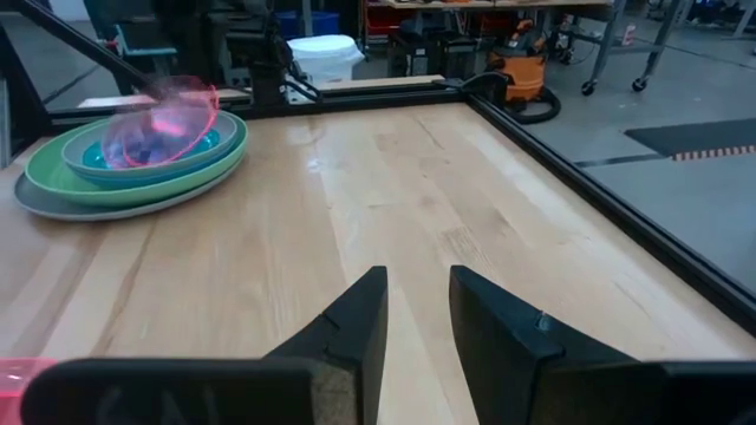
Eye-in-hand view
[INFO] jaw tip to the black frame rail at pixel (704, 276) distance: 357 mm.
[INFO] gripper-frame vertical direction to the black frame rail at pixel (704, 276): Down.
